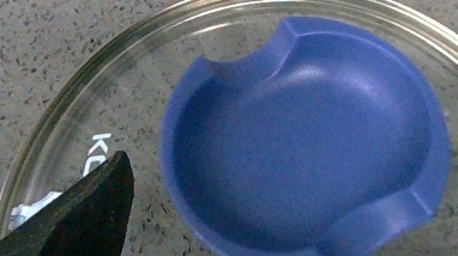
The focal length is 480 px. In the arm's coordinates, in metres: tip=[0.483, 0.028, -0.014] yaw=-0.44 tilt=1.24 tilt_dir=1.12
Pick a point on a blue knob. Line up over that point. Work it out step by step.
Blue knob: pixel (306, 160)
Going straight down, the gripper lands at: (317, 172)
Offset right in the picture ~ -0.003 m
Offset up in the picture ~ 0.001 m
Picture right, in the arm's axes = (cos(yaw), sin(yaw)) = (cos(-0.44), sin(-0.44)) = (0.905, -0.426)
Picture up, in the arm's axes = (-sin(yaw), cos(yaw)) = (0.426, 0.905)
Move = offset right * picture right + offset up * picture up = -0.003 * (0.905, -0.426) + 0.001 * (0.426, 0.905) = (-0.002, 0.002) m
New position = tip + move = (0.483, 0.028) + (-0.002, 0.002) = (0.481, 0.030) m
Distance to move = sqrt((-0.002)**2 + 0.002**2) = 0.003 m
Lined up to begin with (within 0.02 m)? 0.003 < 0.02, so yes
